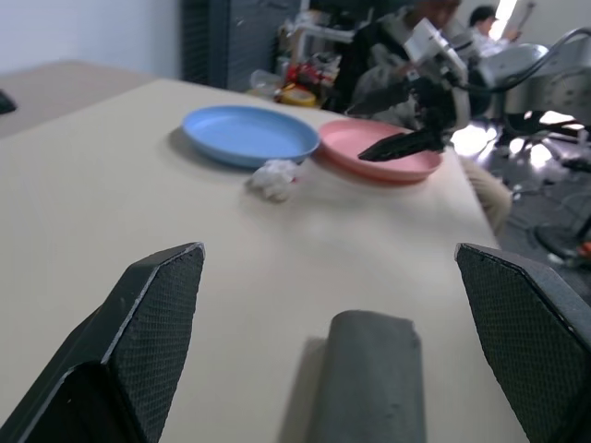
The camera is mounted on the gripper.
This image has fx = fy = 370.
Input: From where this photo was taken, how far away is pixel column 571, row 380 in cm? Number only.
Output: 6.0
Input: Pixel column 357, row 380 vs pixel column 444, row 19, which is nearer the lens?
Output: pixel column 357, row 380
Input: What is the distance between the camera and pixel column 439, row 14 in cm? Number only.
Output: 109.3
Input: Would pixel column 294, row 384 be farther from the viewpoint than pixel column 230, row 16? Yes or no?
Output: no
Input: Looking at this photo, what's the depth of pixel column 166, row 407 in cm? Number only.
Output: 7.3
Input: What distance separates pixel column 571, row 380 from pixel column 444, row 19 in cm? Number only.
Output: 128.5
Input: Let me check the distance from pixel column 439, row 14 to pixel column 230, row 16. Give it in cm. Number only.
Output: 62.2
